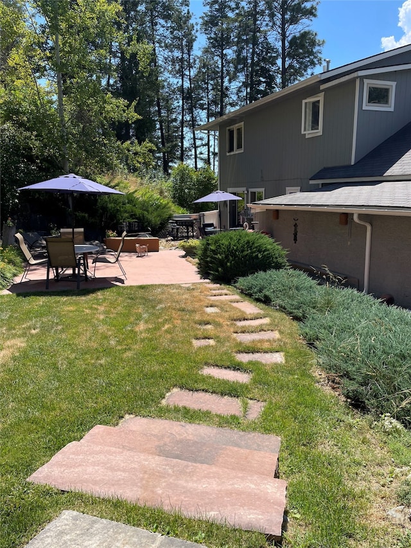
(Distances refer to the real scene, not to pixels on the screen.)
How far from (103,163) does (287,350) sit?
12.8 metres

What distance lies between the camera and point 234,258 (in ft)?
26.9

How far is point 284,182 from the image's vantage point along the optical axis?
1391cm

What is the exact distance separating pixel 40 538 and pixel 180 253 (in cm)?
1153

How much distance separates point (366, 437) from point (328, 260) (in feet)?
21.1

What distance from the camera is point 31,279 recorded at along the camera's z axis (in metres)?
8.29

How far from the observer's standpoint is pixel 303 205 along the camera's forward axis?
29.0ft

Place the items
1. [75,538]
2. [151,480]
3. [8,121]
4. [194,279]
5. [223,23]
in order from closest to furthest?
[75,538] < [151,480] < [194,279] < [8,121] < [223,23]

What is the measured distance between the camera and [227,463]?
2.35 metres

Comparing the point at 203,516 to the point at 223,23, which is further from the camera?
the point at 223,23

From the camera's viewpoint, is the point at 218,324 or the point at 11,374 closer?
the point at 11,374

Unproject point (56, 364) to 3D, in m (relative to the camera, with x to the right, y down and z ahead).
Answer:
(-1.55, 0.94, 3.99)

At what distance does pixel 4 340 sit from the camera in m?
4.61

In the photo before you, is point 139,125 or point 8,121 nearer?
point 8,121

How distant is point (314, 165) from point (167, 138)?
25019mm

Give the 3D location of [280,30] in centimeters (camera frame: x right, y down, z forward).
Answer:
(549, -1770, 2783)

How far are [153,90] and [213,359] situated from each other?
30.3 metres

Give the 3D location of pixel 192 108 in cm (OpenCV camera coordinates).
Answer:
(-116, -1464, 3381)

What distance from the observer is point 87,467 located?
2195 mm

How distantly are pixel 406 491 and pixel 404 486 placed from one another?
5cm

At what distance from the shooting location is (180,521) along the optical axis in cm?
186

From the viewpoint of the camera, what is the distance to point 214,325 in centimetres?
542

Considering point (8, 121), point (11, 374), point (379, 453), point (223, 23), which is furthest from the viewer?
point (223, 23)
